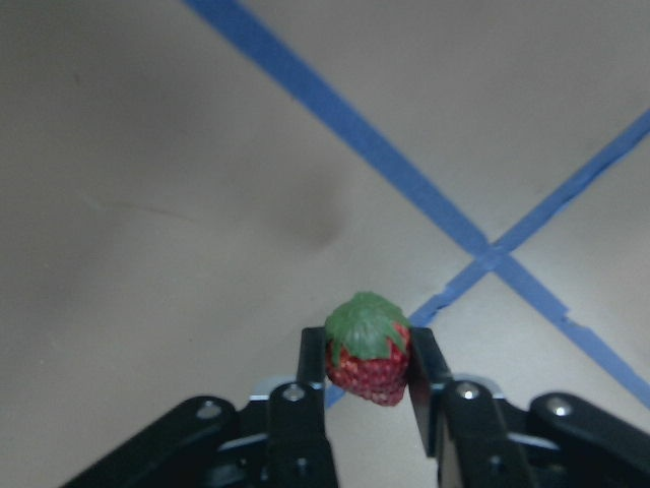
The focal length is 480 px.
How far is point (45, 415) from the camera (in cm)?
18.3
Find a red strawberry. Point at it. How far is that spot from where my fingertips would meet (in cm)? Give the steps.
Where the fingertips would meet: at (367, 357), depth ≈ 15.9 cm
Red strawberry: at (369, 334), depth ≈ 14.0 cm
Forward = object depth - fingertip depth = 14.0 - 15.9 = -1.9 cm
Right of the fingertips ≈ -0.1 cm
Down from the fingertips ≈ -1.2 cm
Straight-line distance = √(forward² + right² + down²) = √((-1.9)² + (-0.1)² + (-1.2)²) = 2.2 cm
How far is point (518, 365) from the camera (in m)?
0.198
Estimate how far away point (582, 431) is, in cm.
9.7
